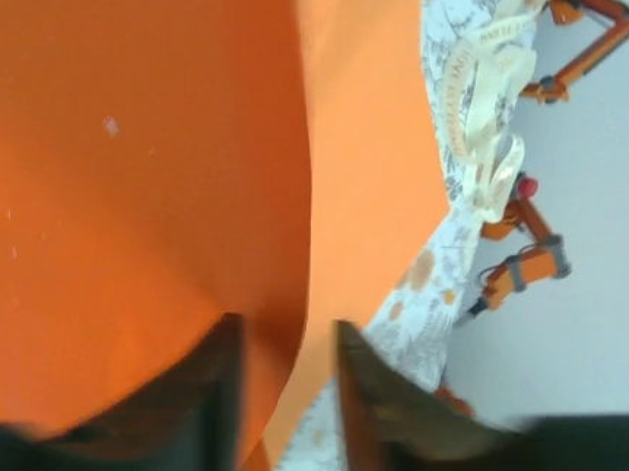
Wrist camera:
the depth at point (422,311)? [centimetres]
roughly 63.1cm
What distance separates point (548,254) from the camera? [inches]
roughly 28.4in
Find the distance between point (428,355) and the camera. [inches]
roughly 26.5in
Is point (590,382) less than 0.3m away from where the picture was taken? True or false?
false
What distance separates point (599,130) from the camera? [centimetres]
roughly 70.3cm
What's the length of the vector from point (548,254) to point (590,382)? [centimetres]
roughly 15.9cm
